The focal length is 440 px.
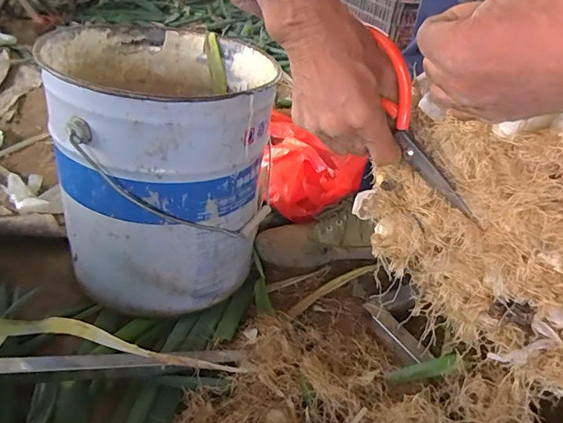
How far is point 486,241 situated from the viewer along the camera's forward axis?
13.75 inches

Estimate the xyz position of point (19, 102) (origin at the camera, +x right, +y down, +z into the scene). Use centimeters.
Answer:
(-61.6, -25.9, 107.3)

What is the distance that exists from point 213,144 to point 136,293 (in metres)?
0.233

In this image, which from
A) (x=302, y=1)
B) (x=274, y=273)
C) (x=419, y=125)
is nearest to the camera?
(x=302, y=1)

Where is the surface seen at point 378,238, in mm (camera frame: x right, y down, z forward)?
(105, 29, 466)

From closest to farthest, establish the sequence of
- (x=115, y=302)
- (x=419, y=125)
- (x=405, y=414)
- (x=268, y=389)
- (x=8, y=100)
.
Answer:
(x=419, y=125) → (x=405, y=414) → (x=268, y=389) → (x=115, y=302) → (x=8, y=100)

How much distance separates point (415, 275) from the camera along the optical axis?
434 millimetres

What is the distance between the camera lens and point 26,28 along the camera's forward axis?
1.417 m

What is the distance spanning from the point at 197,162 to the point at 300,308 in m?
0.290

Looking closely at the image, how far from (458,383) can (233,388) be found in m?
0.263

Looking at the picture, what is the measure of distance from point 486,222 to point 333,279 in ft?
1.281

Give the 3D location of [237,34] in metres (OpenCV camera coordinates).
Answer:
(-0.169, -0.700, 1.740)

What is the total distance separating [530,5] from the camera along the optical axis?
0.215 metres

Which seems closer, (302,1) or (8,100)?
(302,1)

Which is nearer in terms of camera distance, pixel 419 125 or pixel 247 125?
pixel 419 125

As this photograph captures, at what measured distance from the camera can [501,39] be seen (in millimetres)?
220

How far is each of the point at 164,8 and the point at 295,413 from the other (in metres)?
1.854

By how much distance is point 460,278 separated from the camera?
0.381 m

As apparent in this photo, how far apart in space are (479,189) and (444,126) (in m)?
0.057

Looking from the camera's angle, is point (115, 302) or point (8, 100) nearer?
point (115, 302)

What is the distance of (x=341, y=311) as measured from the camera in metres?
0.659

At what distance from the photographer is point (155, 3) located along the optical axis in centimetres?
190.8

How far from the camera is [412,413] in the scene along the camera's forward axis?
17.28 inches
